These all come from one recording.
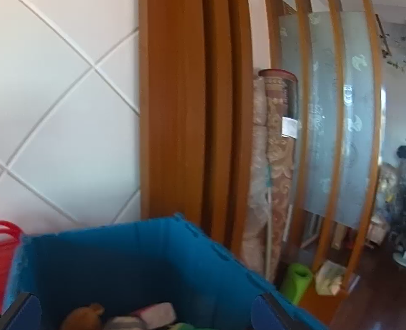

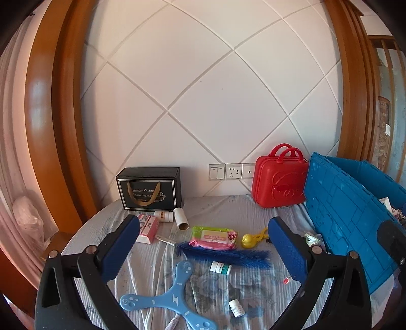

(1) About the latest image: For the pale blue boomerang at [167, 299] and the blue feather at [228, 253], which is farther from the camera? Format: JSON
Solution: {"estimate": "blue feather"}
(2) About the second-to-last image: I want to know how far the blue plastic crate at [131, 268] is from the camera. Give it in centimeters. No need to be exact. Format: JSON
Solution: {"estimate_cm": 61}
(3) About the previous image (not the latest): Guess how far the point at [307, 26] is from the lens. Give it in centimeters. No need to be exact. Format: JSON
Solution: {"estimate_cm": 128}
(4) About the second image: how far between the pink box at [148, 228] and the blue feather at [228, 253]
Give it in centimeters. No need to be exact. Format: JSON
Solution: {"estimate_cm": 30}
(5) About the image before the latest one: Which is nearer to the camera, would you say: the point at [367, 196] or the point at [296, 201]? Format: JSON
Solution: {"estimate": "point at [367, 196]"}
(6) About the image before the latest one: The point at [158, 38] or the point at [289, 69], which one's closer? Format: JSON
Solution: {"estimate": "point at [158, 38]"}
